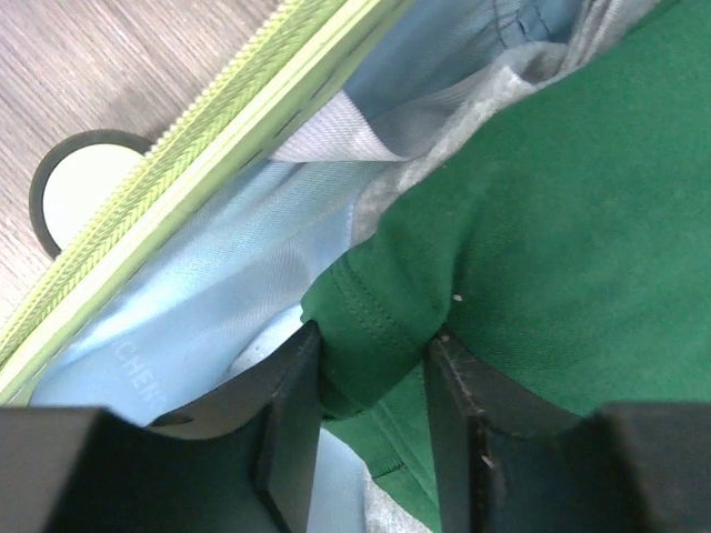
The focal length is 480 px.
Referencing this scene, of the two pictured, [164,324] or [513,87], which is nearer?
[513,87]

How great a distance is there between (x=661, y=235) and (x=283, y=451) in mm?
99

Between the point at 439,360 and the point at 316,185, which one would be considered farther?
the point at 316,185

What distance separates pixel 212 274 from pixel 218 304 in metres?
0.033

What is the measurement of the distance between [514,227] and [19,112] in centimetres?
22.4

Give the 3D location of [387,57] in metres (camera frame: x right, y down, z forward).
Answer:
(0.008, -0.049, 0.113)

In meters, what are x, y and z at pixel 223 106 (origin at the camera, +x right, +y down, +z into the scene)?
(-0.023, -0.028, 0.087)

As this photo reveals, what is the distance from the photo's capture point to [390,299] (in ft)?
0.389

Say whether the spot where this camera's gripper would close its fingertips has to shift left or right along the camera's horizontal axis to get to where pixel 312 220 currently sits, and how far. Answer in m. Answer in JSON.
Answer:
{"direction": "left", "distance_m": 0.019}

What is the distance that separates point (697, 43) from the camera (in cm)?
9.9

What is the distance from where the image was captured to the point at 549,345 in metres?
0.124

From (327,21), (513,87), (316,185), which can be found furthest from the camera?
(316,185)

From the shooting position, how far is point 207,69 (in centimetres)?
20.6

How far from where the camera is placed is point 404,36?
0.112m

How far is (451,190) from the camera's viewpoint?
0.359 feet

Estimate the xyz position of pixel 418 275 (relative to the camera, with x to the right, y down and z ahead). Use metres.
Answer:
(0.015, 0.002, 0.115)

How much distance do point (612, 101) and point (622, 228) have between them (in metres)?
0.029

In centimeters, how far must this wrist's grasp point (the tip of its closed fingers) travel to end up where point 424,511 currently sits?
6.7

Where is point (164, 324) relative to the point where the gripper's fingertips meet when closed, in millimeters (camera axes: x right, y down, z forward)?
(-65, -1, 6)

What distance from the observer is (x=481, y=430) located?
0.066 m

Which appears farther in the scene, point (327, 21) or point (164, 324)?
point (164, 324)

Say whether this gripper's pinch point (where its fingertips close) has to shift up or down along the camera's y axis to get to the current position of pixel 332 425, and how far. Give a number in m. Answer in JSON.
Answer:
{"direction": "down", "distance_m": 0.032}

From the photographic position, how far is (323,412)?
0.134 meters

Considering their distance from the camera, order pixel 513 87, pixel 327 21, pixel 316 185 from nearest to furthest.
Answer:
pixel 327 21 < pixel 513 87 < pixel 316 185

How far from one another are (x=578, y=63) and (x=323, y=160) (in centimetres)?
6.5

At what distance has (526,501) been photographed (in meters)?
0.052
